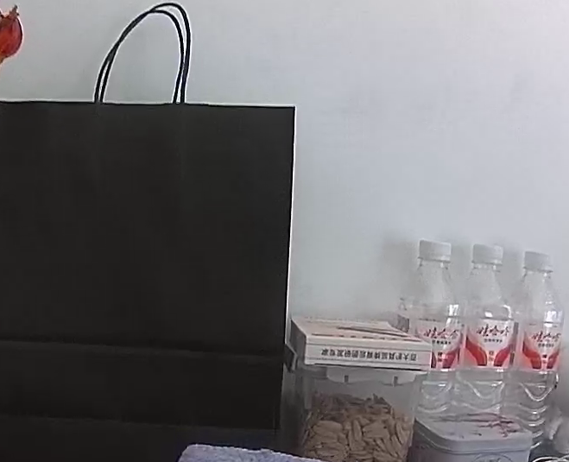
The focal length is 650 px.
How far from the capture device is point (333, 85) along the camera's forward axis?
2.122ft

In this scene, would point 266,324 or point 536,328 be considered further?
point 536,328

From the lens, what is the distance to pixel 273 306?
20.25 inches

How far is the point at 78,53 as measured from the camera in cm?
60.0

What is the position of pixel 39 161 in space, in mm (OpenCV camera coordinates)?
(-195, -61, 496)

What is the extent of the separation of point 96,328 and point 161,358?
58 mm

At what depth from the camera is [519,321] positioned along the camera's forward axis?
64.3cm

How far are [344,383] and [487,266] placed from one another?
0.224 meters

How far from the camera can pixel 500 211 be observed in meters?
0.679

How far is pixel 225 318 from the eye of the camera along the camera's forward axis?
51.1 cm

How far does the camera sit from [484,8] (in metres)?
0.680

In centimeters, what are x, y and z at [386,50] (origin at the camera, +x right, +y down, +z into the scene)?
(11.0, -19.1, 65.7)

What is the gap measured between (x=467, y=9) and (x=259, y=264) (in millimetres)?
395

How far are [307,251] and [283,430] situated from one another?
0.179m

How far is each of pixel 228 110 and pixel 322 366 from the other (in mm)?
215

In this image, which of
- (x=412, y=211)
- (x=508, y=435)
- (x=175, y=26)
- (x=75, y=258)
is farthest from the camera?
(x=412, y=211)

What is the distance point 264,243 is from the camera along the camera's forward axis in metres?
0.514

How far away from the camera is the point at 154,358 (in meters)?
0.503

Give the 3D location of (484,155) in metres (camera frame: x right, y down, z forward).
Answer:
(0.218, -0.087, 0.677)

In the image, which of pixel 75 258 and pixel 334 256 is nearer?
pixel 75 258

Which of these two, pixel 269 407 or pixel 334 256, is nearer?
pixel 269 407

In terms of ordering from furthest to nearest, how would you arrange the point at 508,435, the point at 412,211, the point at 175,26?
the point at 412,211 → the point at 175,26 → the point at 508,435

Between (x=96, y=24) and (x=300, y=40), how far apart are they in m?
0.203
